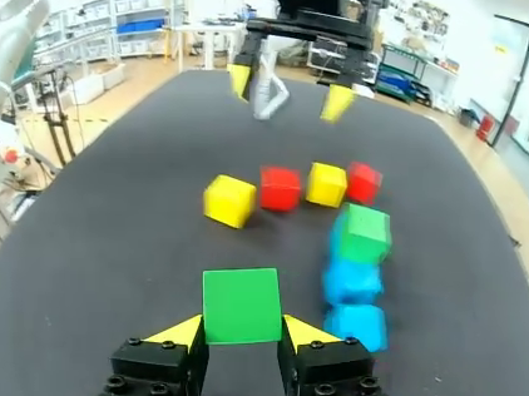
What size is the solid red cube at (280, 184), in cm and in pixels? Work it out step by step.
Physical size ≈ 4.0 cm
Edge pixels: (279, 209), (281, 168)
Apparent size = sqrt((281 - 279)^2 + (209 - 168)^2) = 41 px
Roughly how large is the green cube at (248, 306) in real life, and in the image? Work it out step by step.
Physical size ≈ 2.9 cm
Edge pixels: (203, 308), (279, 305)
Apparent size = sqrt((279 - 203)^2 + (308 - 305)^2) = 76 px
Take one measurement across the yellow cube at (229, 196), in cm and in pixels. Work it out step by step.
Physical size ≈ 3.9 cm
Edge pixels: (220, 220), (237, 180)
Apparent size = sqrt((237 - 220)^2 + (220 - 180)^2) = 43 px
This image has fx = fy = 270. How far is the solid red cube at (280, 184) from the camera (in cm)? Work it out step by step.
Depth = focal length * physical size / apparent size = 270 * 4.0 / 41 = 26.3 cm
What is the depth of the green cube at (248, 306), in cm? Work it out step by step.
Depth = focal length * physical size / apparent size = 270 * 2.9 / 76 = 10.3 cm
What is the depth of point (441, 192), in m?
0.32
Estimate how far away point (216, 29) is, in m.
1.58
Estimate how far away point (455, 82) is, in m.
3.02
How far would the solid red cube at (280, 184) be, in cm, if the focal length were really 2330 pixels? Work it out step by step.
Depth = focal length * physical size / apparent size = 2330 * 4.0 / 41 = 227.3 cm
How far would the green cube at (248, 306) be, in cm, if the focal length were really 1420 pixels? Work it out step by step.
Depth = focal length * physical size / apparent size = 1420 * 2.9 / 76 = 54.2 cm
